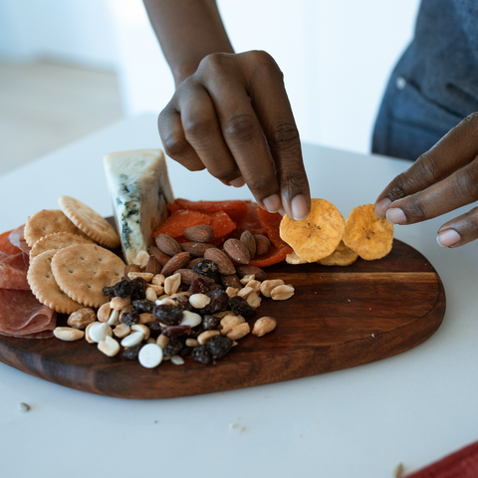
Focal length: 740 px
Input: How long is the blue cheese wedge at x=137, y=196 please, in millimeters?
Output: approximately 82 millimeters
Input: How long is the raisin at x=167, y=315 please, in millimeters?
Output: approximately 18 millimeters
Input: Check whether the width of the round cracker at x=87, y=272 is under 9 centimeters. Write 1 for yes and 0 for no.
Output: 1
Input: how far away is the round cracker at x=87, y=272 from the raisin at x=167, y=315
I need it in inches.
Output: approximately 3.1 inches
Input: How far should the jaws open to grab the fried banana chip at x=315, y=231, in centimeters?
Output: approximately 4.1 centimeters
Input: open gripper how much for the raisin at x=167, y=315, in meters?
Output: approximately 0.012 meters
